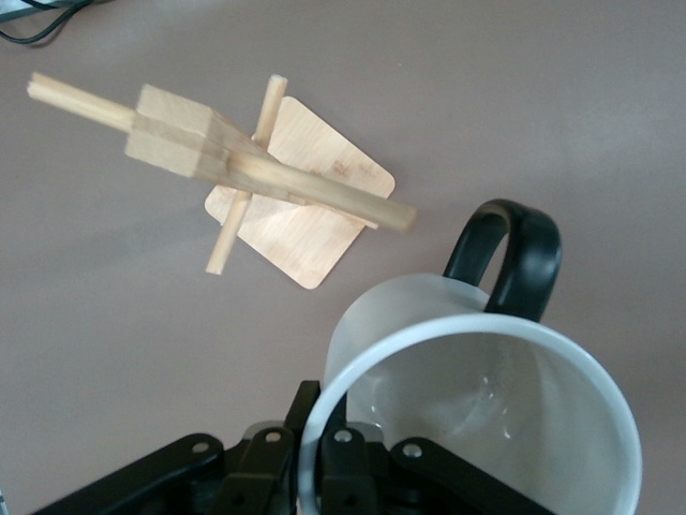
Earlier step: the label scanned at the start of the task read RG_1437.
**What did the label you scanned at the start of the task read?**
The label read RG_1437.

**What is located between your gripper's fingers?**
The wall of the white mug is between the gripper's fingers.

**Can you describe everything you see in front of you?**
A black gripper is holding a white mug with a black handle by its rim. Beyond it, a light wooden stand with pegs and a flat base sits on a plain greyish surface. Part of a dark cable shows in the top left corner.

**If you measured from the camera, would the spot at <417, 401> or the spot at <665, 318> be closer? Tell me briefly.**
the spot at <417, 401>

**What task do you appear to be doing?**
Hanging a mug on a wooden rack

